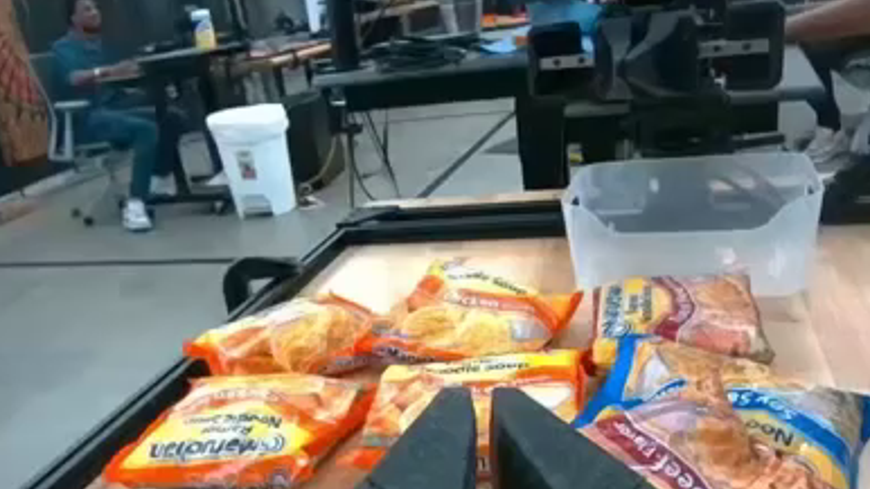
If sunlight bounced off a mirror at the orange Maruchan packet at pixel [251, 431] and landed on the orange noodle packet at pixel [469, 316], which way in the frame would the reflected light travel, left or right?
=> right
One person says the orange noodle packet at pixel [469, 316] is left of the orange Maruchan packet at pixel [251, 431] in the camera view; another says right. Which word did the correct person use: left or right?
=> right
